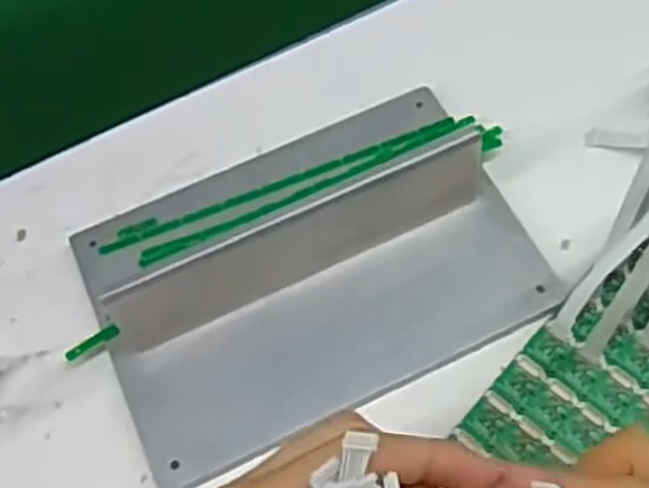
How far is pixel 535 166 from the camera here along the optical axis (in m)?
0.436

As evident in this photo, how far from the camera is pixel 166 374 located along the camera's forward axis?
379 mm

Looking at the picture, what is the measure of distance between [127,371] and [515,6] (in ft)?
0.960

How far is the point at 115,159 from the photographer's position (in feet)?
1.472

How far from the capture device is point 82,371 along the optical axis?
394mm

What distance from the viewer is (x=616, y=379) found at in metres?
0.357

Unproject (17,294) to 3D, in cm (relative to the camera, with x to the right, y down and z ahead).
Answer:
(-14.8, 2.4, 41.8)

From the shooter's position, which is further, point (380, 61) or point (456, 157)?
point (380, 61)

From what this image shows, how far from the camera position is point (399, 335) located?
1.256 feet

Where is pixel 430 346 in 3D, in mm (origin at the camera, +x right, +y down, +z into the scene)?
(48, 46, 379)

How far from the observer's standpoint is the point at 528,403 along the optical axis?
14.01 inches

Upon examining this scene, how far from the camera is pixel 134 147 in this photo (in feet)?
1.474

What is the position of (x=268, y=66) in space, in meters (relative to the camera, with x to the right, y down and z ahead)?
(-0.030, -0.097, 0.468)

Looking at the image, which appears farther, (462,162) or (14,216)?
(14,216)

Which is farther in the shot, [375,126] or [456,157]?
[375,126]

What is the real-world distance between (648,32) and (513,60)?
0.078m

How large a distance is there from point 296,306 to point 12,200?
0.161m

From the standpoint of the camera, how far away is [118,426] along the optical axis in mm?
379

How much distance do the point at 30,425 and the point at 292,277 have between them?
0.132 metres

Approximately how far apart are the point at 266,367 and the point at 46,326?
111mm

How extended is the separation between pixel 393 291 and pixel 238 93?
0.147m
